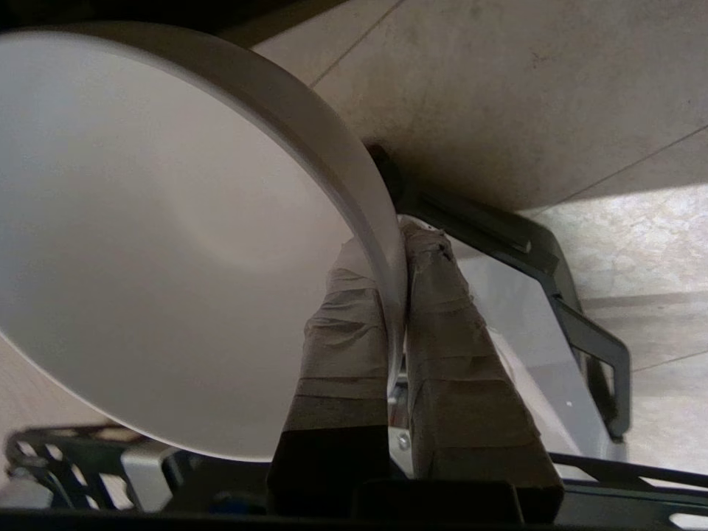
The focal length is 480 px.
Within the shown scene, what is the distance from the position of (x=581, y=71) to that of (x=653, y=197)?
19.4 centimetres

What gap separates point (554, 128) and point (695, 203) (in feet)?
0.670

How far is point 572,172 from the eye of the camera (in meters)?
0.633

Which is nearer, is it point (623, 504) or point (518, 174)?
point (623, 504)

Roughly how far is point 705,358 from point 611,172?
0.356 metres

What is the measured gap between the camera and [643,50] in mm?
532

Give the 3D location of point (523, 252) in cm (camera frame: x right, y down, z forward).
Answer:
(17.4, -1.3, 48.9)

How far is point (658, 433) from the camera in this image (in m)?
0.842

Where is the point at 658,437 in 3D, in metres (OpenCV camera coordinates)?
(0.546, 0.310, 0.848)

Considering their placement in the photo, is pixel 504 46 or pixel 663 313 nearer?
pixel 504 46

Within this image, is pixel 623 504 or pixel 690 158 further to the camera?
pixel 690 158

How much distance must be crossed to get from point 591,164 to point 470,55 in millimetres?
210

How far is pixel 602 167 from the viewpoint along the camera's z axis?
2.024 ft

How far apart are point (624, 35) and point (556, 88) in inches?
3.37

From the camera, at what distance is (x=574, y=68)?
0.563 m

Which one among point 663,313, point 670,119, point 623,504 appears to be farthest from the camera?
point 663,313

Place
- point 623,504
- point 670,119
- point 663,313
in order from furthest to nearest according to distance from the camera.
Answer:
point 663,313
point 670,119
point 623,504

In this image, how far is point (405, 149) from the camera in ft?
2.251

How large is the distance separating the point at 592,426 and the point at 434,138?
1.373 ft

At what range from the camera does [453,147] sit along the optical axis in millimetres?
664

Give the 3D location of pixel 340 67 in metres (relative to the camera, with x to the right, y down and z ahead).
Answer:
(-0.019, -0.269, 0.650)

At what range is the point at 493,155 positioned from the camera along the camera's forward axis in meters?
0.653

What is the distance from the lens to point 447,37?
0.588 metres
